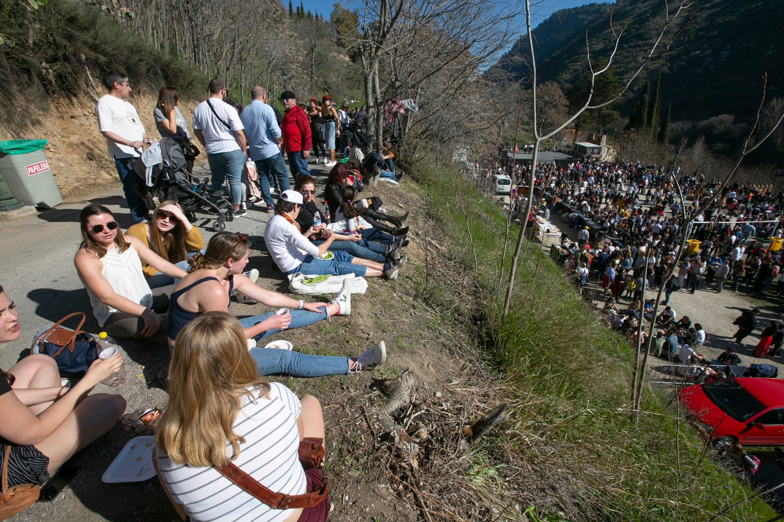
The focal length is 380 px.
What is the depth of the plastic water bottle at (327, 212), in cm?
573.4
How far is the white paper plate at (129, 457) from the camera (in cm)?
218.0
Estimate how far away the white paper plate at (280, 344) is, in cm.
308.8
